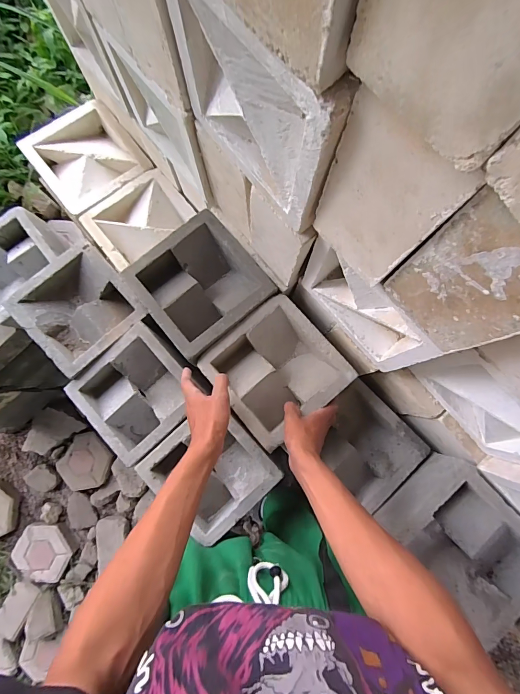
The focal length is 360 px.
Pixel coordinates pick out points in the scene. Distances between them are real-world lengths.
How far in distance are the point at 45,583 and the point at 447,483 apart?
1.41 m

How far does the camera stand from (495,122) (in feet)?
0.54

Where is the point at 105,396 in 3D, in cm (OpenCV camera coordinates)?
(-31.0, 9.9, 71.9)

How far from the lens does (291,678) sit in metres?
0.26

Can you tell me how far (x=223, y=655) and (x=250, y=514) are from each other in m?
1.09

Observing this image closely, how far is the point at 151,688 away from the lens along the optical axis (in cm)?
23.7

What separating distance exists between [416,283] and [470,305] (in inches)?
2.13

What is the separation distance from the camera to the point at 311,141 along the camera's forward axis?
0.28m

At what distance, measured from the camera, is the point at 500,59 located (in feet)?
0.48

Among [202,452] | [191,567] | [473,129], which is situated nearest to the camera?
[473,129]

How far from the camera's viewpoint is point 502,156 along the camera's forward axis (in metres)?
0.18

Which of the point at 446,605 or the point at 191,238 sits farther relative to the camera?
the point at 191,238

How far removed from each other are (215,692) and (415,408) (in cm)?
48.9

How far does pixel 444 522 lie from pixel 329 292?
416 millimetres

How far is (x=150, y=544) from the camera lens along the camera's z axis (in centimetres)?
38.9

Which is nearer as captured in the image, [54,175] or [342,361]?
[342,361]

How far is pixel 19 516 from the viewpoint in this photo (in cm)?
130.8

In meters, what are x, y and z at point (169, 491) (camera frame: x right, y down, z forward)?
(-0.110, 0.174, 0.433)

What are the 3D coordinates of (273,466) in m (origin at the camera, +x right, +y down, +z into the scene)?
(0.025, 0.222, 0.667)

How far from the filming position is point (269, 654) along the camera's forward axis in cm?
28.5

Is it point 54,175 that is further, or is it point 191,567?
point 54,175

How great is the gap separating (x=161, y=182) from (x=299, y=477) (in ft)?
2.12

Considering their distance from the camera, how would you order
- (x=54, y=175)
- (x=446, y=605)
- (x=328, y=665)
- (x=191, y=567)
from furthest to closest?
1. (x=54, y=175)
2. (x=191, y=567)
3. (x=446, y=605)
4. (x=328, y=665)
